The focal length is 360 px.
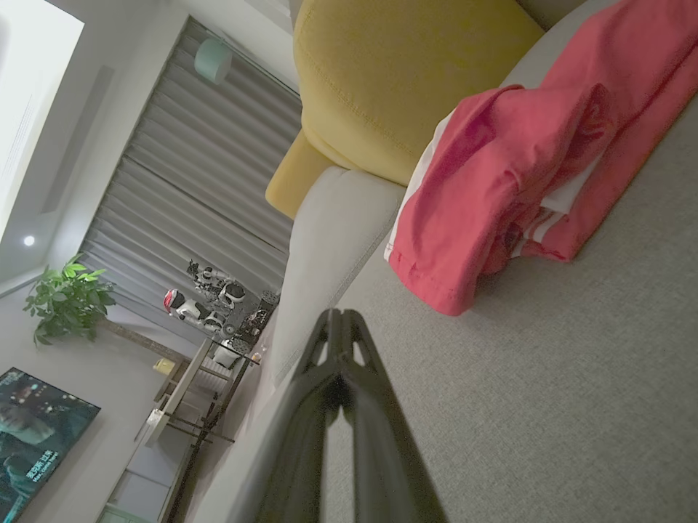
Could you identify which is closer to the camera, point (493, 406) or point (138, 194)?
point (493, 406)

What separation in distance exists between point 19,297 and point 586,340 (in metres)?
4.33

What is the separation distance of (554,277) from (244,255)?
13.021 ft

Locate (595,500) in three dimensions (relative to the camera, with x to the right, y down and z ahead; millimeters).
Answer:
(109, 105, 149)

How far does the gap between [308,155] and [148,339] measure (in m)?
2.35

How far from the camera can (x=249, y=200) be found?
3838 mm

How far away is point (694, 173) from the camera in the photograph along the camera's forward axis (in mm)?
184

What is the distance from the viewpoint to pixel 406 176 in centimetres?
75.6

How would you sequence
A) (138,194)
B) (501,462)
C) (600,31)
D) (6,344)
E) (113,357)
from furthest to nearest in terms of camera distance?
(138,194) > (113,357) > (6,344) > (600,31) > (501,462)

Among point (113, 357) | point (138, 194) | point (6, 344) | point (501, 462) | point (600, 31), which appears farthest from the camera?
point (138, 194)

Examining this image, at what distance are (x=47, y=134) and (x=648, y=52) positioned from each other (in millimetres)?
3874

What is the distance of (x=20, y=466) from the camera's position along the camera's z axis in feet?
6.44

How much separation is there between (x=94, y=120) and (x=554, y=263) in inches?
166.65

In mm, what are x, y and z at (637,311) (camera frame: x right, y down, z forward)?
(140, 24, 173)

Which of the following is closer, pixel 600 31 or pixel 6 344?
pixel 600 31

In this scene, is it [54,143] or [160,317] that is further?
[160,317]

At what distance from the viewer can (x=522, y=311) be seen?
0.739ft

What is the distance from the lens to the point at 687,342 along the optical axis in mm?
151

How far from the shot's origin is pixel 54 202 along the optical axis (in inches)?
134.38

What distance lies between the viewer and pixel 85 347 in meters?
3.10

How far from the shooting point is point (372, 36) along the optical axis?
584 millimetres

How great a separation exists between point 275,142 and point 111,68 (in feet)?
5.08

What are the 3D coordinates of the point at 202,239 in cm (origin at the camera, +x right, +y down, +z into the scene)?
(-159.1, -24.0, 388.3)
